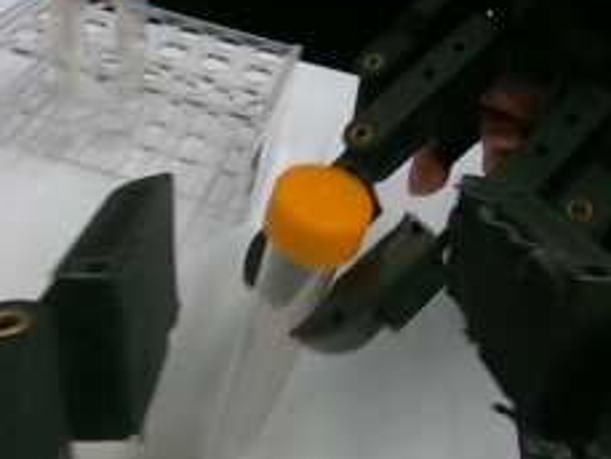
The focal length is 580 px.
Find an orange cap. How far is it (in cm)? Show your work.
Location: (318, 212)
Opposite edges: (270, 199), (364, 230)
Size in pixels = √((364 - 270)² + (230 - 199)²) = 99 px
Physical size ≈ 2.0 cm
Distance = focal length · physical size / size in pixels = 580 · 2.0 / 99 = 11.7 cm
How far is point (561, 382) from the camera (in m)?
0.073
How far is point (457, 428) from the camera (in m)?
0.256
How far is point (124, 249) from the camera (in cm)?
8.0
